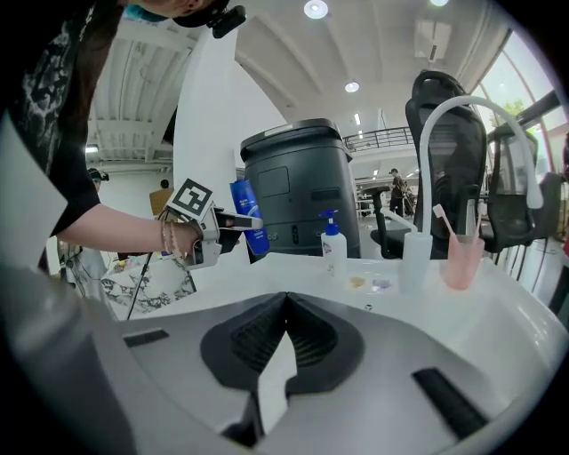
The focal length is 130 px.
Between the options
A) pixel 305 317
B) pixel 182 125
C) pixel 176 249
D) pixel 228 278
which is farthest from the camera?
pixel 182 125

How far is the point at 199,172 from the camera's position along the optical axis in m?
0.46

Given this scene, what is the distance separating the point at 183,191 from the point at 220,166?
431mm

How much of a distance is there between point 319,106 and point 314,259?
596.5 centimetres

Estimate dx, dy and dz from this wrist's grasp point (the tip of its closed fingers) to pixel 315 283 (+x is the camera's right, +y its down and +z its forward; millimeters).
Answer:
(75, 78, 192)

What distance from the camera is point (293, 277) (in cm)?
33.4

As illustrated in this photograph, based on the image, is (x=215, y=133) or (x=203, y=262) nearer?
(x=203, y=262)

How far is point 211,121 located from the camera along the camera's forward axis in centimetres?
47.2

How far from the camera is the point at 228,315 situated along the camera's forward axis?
65 mm

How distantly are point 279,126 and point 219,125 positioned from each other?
11.70 inches

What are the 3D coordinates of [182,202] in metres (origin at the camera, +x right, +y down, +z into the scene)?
(-0.167, -0.041, 0.184)

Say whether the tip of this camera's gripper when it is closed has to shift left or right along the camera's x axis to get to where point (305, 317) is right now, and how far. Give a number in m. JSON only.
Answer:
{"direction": "right", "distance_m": 0.020}

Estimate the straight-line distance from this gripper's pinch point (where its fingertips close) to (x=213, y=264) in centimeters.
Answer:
18.2

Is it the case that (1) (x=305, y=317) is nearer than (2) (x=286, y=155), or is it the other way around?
(1) (x=305, y=317)

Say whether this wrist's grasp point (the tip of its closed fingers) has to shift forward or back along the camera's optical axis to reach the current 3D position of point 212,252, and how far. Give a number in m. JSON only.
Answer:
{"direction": "forward", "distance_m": 0.122}

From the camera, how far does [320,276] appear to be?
12.58 inches

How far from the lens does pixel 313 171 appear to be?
1.768 ft

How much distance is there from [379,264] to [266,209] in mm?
503

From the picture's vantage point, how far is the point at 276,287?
29.5 cm

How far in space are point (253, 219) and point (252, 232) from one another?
0.03 metres

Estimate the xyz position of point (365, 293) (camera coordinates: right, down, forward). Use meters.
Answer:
(0.164, 0.137, 0.237)

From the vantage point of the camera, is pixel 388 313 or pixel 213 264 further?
pixel 213 264

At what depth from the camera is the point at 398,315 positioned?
153mm

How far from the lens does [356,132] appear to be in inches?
178.26

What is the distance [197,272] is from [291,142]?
0.71 m

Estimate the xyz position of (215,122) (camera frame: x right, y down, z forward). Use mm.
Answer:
(-330, -492, 490)

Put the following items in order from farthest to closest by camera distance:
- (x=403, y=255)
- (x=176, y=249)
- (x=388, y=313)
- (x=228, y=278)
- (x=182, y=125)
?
1. (x=182, y=125)
2. (x=228, y=278)
3. (x=403, y=255)
4. (x=176, y=249)
5. (x=388, y=313)
